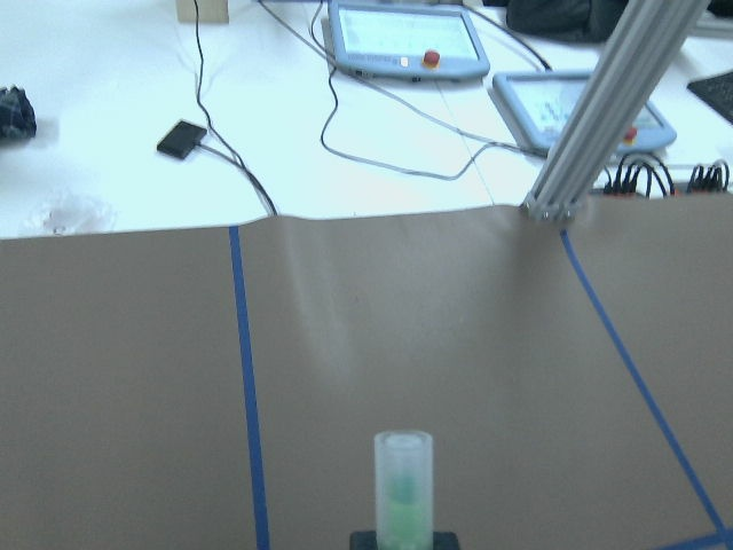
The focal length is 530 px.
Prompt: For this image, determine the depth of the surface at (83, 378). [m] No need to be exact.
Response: The depth is 0.45 m.

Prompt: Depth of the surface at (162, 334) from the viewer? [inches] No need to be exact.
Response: Roughly 19 in from the viewpoint.

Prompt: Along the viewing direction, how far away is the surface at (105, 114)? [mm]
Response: 766 mm.

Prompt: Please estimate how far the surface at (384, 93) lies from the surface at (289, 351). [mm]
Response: roughly 550 mm

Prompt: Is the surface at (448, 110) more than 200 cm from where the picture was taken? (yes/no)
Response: No.

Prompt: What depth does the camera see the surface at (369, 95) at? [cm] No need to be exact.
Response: 87 cm or so.

